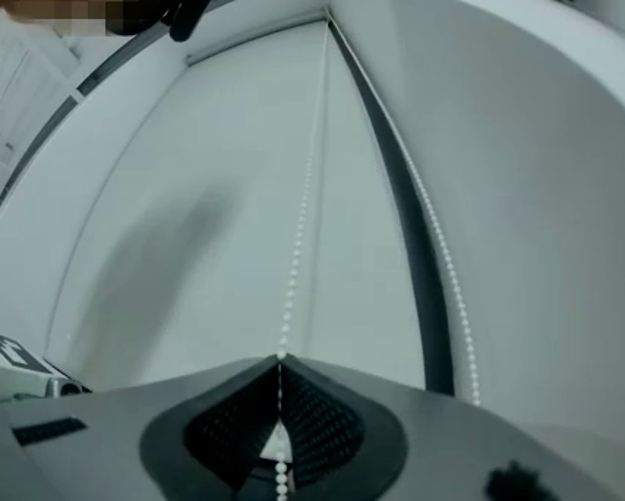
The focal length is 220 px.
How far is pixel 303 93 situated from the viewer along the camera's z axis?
0.42m

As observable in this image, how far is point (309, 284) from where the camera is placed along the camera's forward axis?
9.50 inches

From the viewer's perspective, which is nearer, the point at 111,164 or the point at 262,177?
the point at 262,177

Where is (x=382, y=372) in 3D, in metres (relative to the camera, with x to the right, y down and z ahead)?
(0.068, 0.115, 0.193)

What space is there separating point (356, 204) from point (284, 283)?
0.13m

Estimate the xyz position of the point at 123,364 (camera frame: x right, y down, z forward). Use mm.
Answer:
(-267, 168, 231)

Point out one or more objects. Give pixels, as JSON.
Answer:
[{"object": "bead chain", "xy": [303, 210]}]

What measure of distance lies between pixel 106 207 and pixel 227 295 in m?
0.47

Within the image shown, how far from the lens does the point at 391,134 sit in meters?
0.33

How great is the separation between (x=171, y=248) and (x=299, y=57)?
65.6cm

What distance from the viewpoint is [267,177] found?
32.3 centimetres

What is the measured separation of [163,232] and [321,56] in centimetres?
63.2

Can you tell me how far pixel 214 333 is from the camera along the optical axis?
23.3 centimetres

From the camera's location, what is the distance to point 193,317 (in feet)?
0.81

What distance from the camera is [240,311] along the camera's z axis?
24.0 cm

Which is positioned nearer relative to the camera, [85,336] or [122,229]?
[85,336]

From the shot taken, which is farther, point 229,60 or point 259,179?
point 229,60

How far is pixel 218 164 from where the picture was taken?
0.36 m
